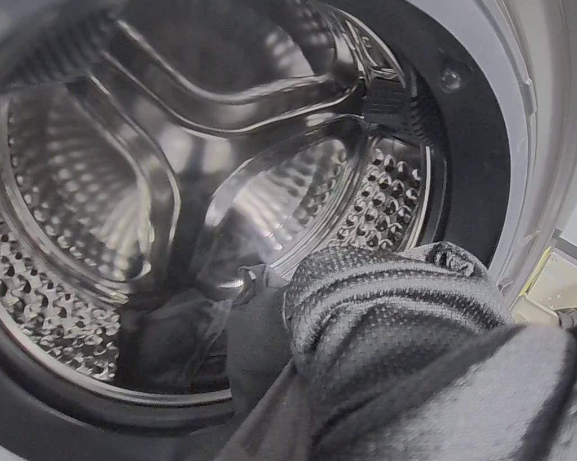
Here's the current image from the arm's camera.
How far does point <147, 209> sit from the steel drum located at <166, 157>?
Answer:
7.6 cm.
closer to camera: point <62, 173> or point <470, 234>?
Answer:
Point <470, 234>.
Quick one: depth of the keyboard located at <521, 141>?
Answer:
Not visible.
Quick one: depth of point <512, 243>?
Answer:
15.9 cm.
